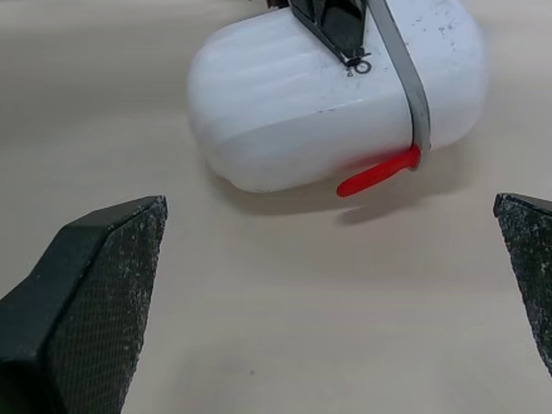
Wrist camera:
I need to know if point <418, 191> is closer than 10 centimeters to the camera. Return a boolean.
false
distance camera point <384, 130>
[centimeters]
~15.5 centimeters
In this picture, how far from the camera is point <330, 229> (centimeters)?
~18.1 centimeters
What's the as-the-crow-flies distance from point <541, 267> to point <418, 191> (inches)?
~4.1 inches
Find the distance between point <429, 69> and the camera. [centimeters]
~15.1 centimeters
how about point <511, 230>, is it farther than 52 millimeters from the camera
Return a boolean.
true
